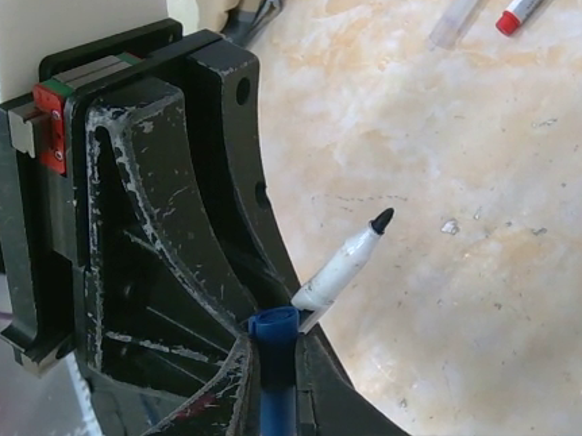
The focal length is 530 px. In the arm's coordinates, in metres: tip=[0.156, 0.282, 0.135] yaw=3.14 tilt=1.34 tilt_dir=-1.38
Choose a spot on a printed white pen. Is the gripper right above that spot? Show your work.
Printed white pen: at (318, 294)
Where the gripper would land: (462, 404)
Offset right in the picture ≈ 0.013 m, ignoring height (the point only appears left of the landing spot because of the viewpoint)
Offset up in the picture ≈ 0.013 m
Picture right, in the arm's axes = (cos(yaw), sin(yaw)) = (cos(3.14), sin(3.14)) = (-1.000, 0.002)
Picture up, in the arm's axes = (-sin(yaw), cos(yaw)) = (-0.002, -1.000)
Move = offset right · picture right + offset up · picture up = 0.013 · (-1.000, 0.002) + 0.013 · (-0.002, -1.000) = (-0.013, -0.013) m
Goal = tip + move = (0.156, 0.282) + (-0.013, -0.013) = (0.143, 0.269) m
Distance to move = √((-0.013)² + (-0.013)²) = 0.018 m
Lined up (within 0.02 m)? 0.018 < 0.02, so yes
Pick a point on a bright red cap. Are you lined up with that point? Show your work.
Bright red cap: at (507, 24)
Where the gripper would land: (462, 404)
Offset right in the picture ≈ 0.055 m
Offset up in the picture ≈ 0.182 m
Picture right, in the arm's axes = (cos(yaw), sin(yaw)) = (cos(3.14), sin(3.14)) = (-1.000, 0.002)
Picture up, in the arm's axes = (-sin(yaw), cos(yaw)) = (-0.002, -1.000)
Move = offset right · picture right + offset up · picture up = 0.055 · (-1.000, 0.002) + 0.182 · (-0.002, -1.000) = (-0.055, -0.182) m
Goal = tip + move = (0.156, 0.282) + (-0.055, -0.182) = (0.101, 0.100) m
Distance to move = √((-0.055)² + (-0.182)²) = 0.190 m
Lined up (within 0.02 m)? 0.190 ≥ 0.02, so no
